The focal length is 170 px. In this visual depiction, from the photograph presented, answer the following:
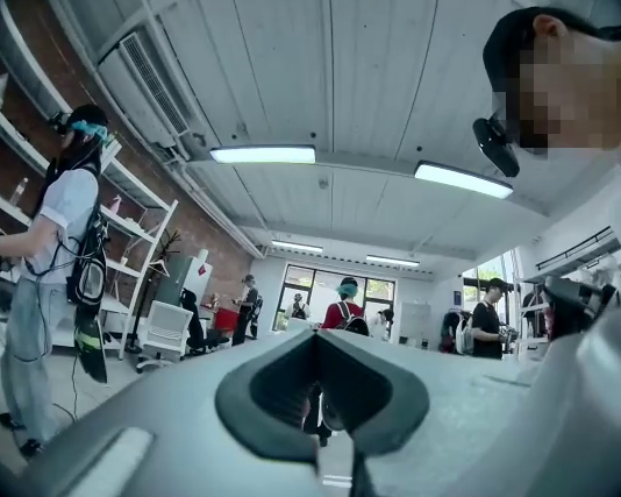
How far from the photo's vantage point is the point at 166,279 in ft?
7.272

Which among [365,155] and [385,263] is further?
[385,263]

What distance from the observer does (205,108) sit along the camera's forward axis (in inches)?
59.03

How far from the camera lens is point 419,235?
307.9 cm

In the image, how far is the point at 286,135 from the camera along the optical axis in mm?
1761

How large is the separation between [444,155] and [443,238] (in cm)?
202.1

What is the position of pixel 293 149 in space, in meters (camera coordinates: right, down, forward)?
(-0.160, -0.931, 1.515)

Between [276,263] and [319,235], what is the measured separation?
2293 mm

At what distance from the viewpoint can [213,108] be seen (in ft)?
4.921

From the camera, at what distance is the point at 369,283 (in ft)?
16.895

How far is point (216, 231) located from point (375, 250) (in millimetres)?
3722

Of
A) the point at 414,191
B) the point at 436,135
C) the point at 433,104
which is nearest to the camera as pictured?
the point at 433,104

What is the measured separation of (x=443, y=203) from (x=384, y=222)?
1.050 meters

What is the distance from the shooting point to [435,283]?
472.2cm

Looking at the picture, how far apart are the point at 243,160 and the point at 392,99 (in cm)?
158.8

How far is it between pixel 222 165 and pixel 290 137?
1247 mm

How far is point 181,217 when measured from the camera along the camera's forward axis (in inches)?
104.05

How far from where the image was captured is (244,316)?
300.2 centimetres

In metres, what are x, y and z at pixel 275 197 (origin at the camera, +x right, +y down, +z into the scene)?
(-0.619, -0.891, 2.955)

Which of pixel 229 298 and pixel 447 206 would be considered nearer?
pixel 447 206

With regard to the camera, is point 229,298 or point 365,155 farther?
point 229,298

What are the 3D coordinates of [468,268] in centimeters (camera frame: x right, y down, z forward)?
(379.4, 50.1, 338.7)

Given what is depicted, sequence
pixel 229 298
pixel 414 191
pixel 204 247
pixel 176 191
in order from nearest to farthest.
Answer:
pixel 414 191 → pixel 176 191 → pixel 204 247 → pixel 229 298
